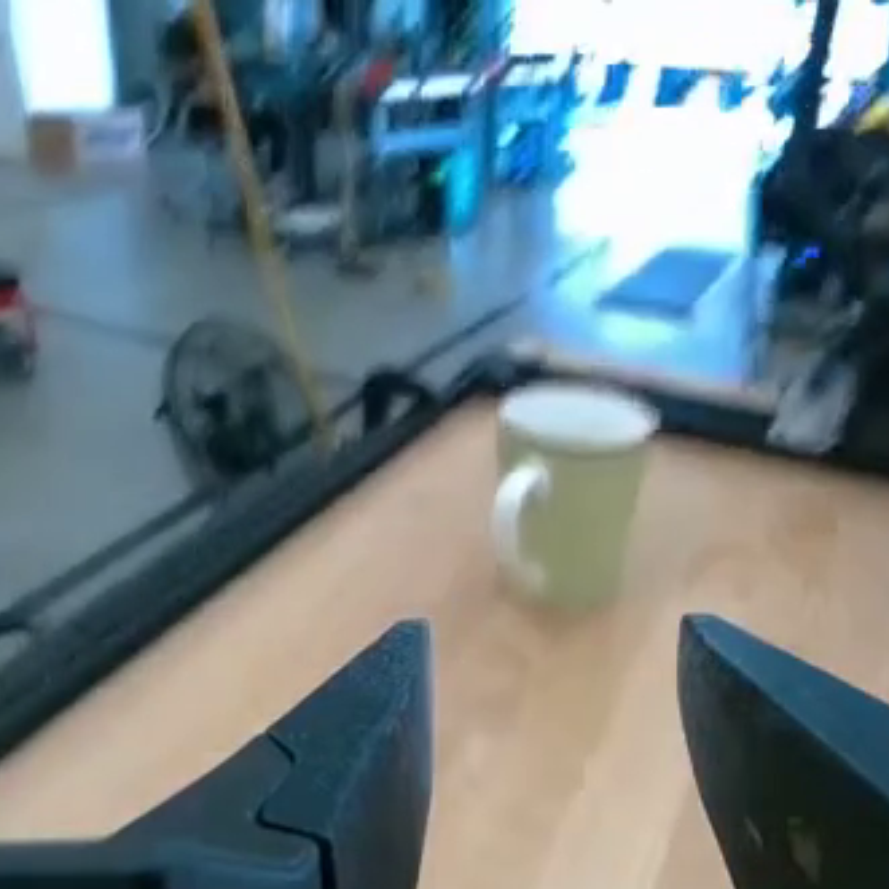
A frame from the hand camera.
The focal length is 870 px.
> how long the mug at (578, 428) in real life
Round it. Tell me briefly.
close to 14 centimeters
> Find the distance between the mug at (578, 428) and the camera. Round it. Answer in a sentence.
The mug at (578, 428) sits about 51 centimeters away.
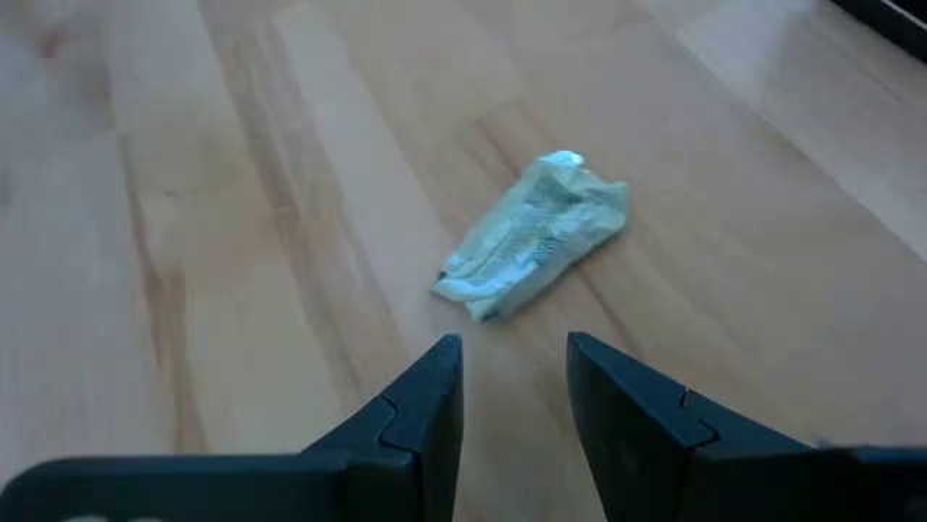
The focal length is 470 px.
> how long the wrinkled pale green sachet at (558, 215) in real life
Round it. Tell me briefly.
close to 5 centimeters
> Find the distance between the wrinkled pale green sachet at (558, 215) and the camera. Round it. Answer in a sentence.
The wrinkled pale green sachet at (558, 215) sits about 13 centimeters away.
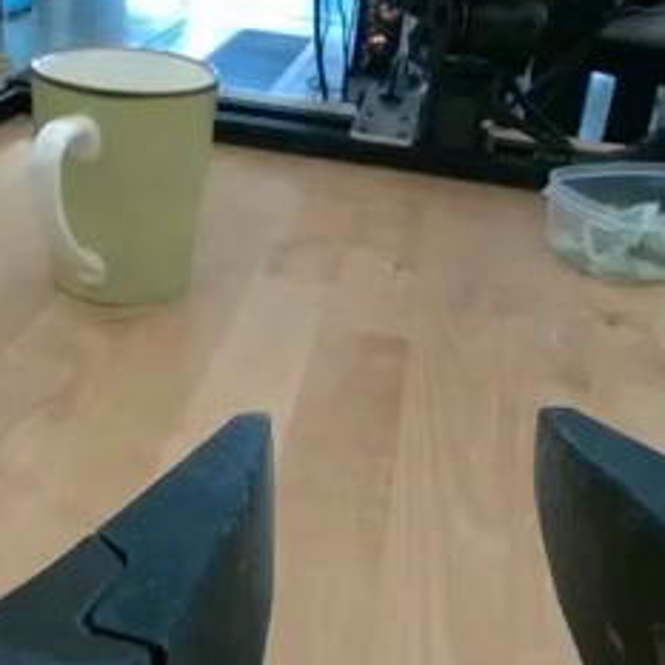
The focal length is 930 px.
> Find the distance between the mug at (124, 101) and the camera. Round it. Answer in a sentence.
The mug at (124, 101) sits about 43 centimeters away.
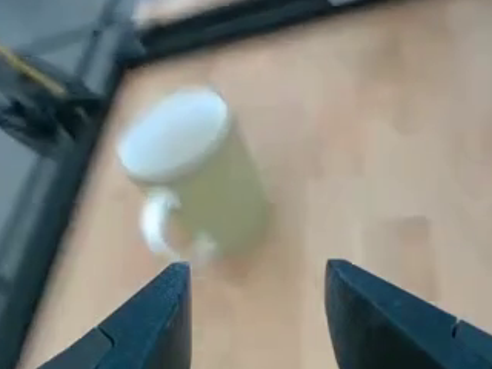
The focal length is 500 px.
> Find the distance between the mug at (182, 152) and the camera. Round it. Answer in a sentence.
The mug at (182, 152) sits about 34 centimeters away.
